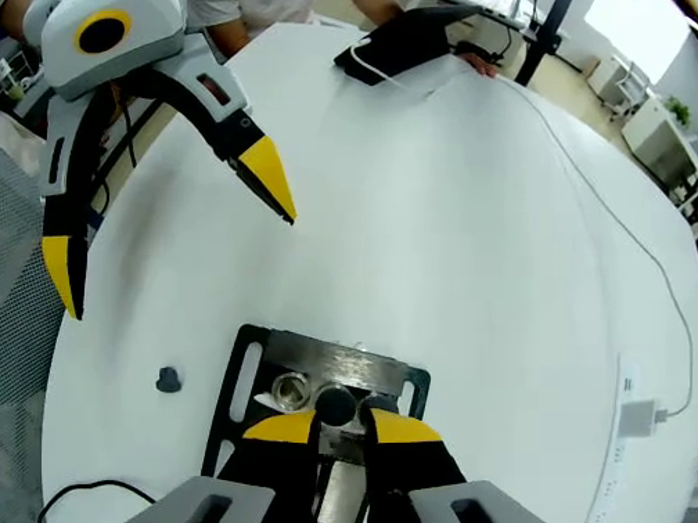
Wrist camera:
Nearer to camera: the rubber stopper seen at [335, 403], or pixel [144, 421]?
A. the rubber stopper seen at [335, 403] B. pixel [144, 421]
A
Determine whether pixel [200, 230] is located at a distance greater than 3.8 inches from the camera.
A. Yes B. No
A
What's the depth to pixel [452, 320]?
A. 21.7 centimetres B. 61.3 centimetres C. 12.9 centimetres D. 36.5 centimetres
A
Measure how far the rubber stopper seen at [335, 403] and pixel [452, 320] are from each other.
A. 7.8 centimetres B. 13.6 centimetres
B
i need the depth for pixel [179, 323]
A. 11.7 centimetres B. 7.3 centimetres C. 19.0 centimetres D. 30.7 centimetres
C
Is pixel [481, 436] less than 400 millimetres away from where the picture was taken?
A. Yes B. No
A
